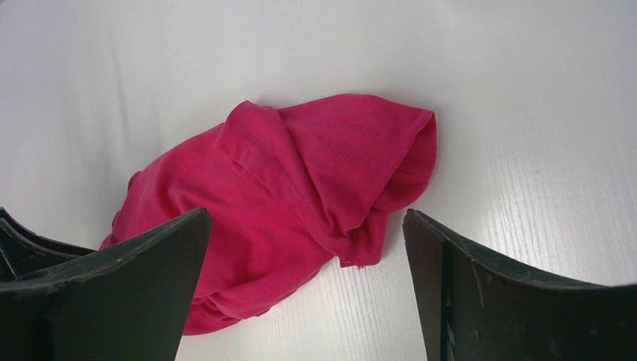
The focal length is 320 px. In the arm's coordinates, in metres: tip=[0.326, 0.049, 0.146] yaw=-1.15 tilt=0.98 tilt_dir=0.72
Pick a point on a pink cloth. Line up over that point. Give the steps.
Pink cloth: pixel (299, 173)
Going straight down, the gripper lands at: (358, 208)
Error right in the picture ≈ -0.045 m
Error up in the picture ≈ 0.025 m
Picture right, in the arm's axes = (cos(yaw), sin(yaw)) = (cos(-1.15), sin(-1.15)) = (0.408, -0.913)
Picture up, in the arm's axes = (-sin(yaw), cos(yaw)) = (0.913, 0.408)
Move = error right × picture right + error up × picture up = -0.045 × (0.408, -0.913) + 0.025 × (0.913, 0.408) = (0.004, 0.051) m
Goal = tip + move = (0.326, 0.049) + (0.004, 0.051) = (0.330, 0.100) m
Distance to move = √(0.004² + 0.051²) = 0.051 m
Already lined up (within 0.02 m)? 0.051 ≥ 0.02, so no
